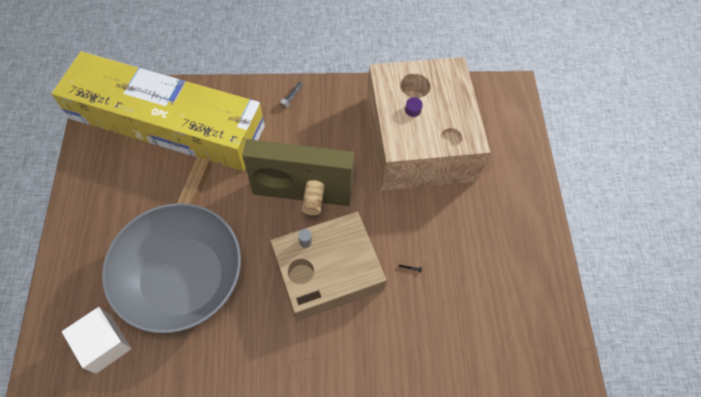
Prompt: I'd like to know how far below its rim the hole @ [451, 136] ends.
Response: 1cm.

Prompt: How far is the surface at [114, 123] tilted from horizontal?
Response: 90°.

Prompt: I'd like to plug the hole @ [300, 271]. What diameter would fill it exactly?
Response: 3cm.

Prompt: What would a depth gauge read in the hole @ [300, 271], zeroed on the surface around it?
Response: 2cm.

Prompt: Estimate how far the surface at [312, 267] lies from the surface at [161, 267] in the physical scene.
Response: 18cm.

